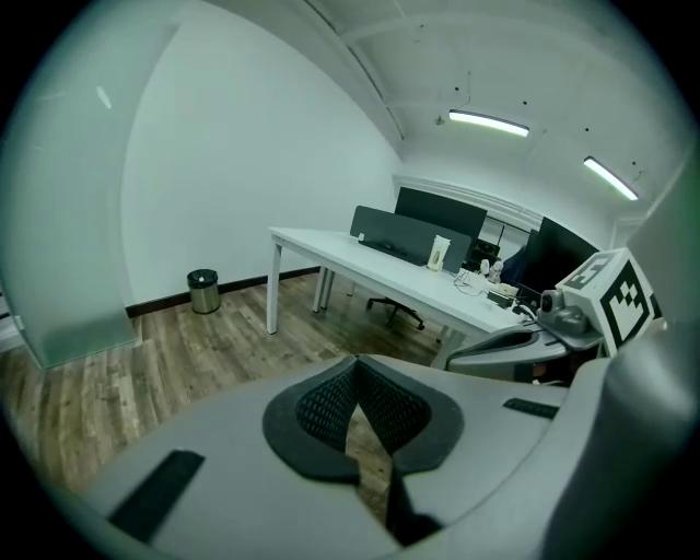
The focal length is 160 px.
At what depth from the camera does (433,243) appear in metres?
0.872

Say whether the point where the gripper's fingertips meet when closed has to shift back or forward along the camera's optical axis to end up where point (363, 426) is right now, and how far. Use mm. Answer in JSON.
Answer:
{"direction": "forward", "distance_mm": 581}

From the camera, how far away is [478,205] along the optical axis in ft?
8.792

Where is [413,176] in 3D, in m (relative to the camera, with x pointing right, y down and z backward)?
(1.302, -2.153, -3.095)

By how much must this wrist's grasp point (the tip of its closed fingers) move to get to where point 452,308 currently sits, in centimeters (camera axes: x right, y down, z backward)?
(29.2, 4.3, -34.2)

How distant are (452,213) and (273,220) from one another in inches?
62.21

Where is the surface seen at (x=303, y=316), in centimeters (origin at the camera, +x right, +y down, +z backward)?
(-44.3, 35.4, -142.9)

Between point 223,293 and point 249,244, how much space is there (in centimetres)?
54.8

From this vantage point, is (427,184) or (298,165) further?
(427,184)

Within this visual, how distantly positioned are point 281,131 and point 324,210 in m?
1.049

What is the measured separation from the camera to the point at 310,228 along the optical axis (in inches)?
77.78

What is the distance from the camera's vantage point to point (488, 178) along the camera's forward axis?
2.444 m

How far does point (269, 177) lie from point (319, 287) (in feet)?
3.703

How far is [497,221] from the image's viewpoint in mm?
2767

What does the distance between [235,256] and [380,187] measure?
9.002ft

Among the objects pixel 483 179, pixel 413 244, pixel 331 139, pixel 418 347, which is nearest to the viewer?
pixel 413 244

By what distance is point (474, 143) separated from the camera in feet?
7.874

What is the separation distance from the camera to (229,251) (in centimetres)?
128.5

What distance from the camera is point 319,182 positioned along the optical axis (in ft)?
5.890

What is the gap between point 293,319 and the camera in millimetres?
1354

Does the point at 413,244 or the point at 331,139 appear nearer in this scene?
the point at 413,244

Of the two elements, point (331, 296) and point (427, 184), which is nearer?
point (331, 296)

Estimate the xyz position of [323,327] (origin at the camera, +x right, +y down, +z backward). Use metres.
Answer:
(-0.253, 0.430, -1.364)

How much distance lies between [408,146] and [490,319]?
14.159ft

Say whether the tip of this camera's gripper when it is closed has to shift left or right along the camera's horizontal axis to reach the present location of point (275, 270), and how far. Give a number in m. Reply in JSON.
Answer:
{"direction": "left", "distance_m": 0.486}

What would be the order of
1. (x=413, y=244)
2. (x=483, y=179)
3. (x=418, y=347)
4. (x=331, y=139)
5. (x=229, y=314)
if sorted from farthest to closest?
1. (x=483, y=179)
2. (x=331, y=139)
3. (x=418, y=347)
4. (x=229, y=314)
5. (x=413, y=244)

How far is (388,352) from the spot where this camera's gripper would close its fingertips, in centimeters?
132.0
